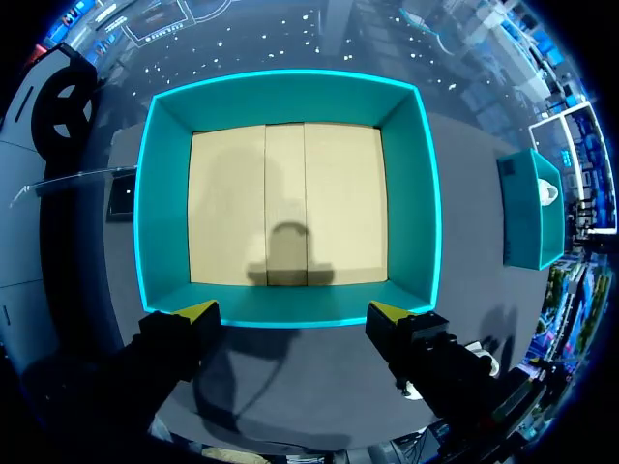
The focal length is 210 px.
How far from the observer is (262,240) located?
330 mm

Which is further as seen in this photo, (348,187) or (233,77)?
(348,187)

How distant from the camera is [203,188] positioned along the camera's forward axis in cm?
32.4

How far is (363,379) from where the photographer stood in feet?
1.13

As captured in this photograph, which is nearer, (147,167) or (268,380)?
(147,167)

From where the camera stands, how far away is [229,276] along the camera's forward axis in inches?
12.97

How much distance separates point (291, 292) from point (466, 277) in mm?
401

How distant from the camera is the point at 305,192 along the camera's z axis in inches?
13.02

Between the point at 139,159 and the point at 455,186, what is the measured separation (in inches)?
22.11

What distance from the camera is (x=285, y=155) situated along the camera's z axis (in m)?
0.33

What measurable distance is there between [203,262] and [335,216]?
0.24m

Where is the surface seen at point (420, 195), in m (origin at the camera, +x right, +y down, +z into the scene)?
(0.155, -0.047, 0.236)

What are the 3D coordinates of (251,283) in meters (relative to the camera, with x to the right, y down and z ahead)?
(-0.085, 0.088, 0.330)

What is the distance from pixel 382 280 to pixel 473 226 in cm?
27.1

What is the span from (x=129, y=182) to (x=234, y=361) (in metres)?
0.44

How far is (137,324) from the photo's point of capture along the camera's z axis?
1.054 feet

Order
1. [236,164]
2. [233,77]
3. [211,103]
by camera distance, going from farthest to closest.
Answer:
[236,164]
[211,103]
[233,77]

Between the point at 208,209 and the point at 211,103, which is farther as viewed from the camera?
the point at 208,209

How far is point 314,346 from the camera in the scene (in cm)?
34.0

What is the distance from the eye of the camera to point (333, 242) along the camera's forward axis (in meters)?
0.33

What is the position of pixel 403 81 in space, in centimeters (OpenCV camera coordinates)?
(23.5, -34.7, 33.7)

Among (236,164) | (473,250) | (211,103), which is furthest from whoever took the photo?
(473,250)

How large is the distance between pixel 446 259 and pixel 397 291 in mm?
178
